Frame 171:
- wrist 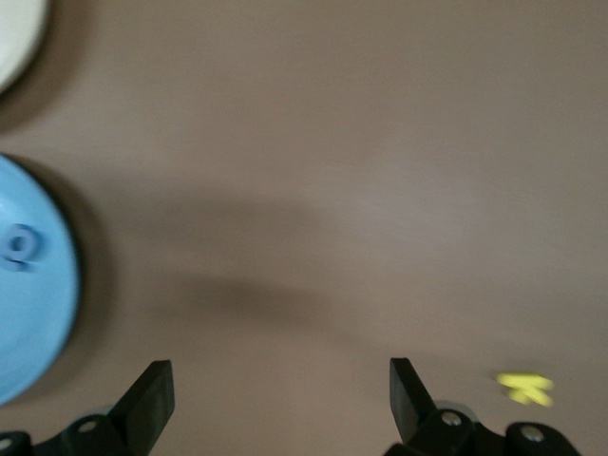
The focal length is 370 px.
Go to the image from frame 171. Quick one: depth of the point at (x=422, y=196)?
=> Roughly 268 mm.
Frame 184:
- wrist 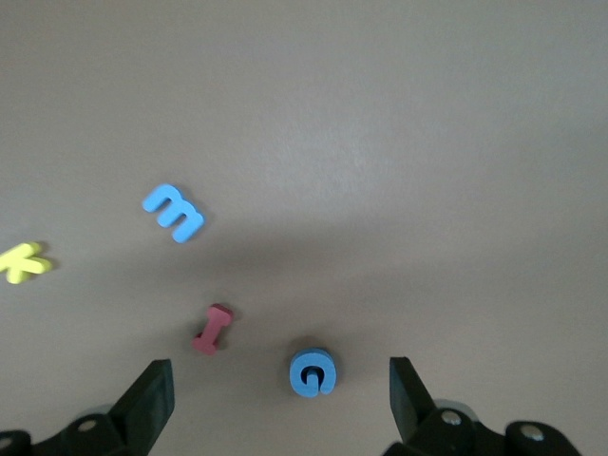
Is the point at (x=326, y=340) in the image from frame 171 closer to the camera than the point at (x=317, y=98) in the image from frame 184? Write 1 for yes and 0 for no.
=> 0
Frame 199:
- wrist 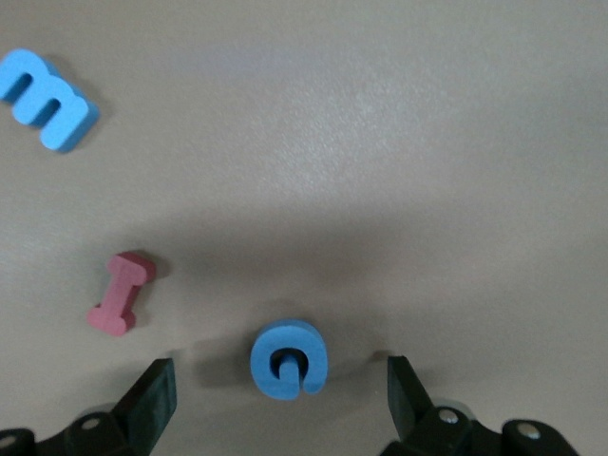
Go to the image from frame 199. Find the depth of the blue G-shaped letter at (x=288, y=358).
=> Roughly 150 mm.
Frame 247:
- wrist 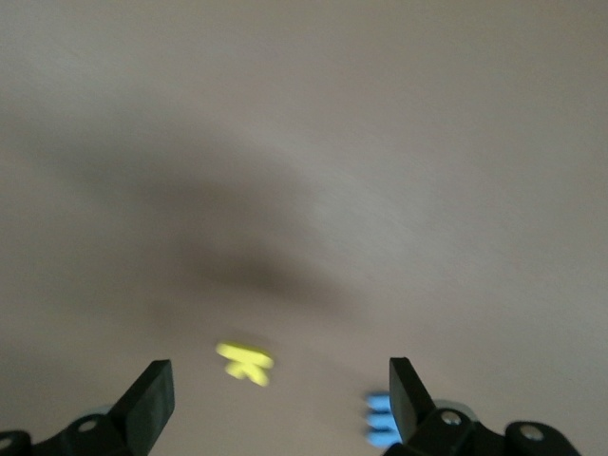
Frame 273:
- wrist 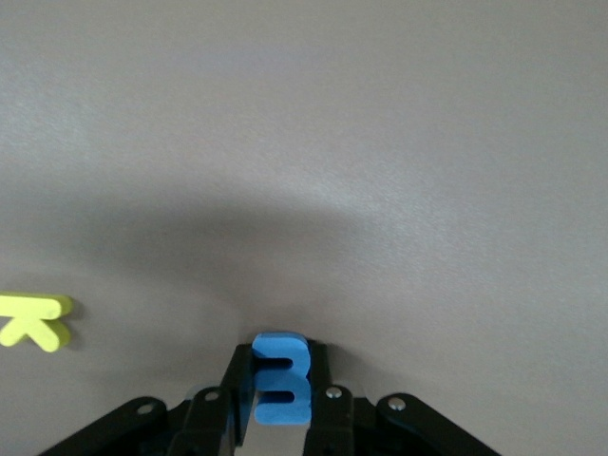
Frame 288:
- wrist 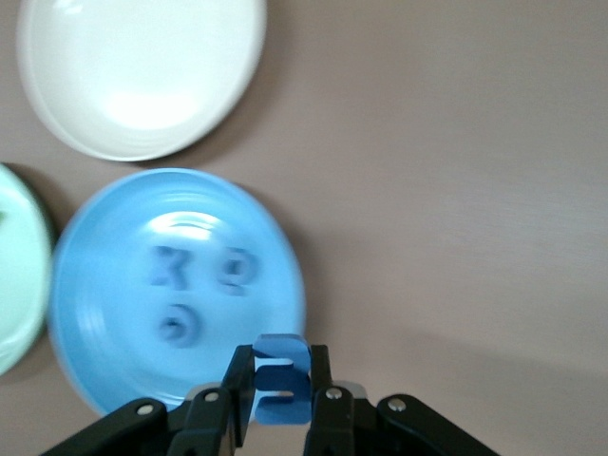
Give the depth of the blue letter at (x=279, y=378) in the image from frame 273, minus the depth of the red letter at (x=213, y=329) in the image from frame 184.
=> -95 mm.
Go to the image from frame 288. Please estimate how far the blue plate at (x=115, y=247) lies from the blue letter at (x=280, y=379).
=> Roughly 215 mm.
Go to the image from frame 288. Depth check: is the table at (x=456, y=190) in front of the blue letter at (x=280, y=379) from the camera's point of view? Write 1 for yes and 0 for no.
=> 0
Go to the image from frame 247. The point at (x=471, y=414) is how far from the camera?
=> Roughly 265 mm.
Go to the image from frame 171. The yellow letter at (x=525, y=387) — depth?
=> Roughly 271 mm.
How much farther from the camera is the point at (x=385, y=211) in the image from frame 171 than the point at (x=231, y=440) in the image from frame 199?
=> 111 mm.
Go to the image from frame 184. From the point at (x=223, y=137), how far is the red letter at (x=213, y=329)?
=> Roughly 126 mm.
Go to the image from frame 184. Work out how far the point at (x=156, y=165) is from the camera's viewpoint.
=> Roughly 239 mm.
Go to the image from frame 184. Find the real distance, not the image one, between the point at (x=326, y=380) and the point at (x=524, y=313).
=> Roughly 145 mm.
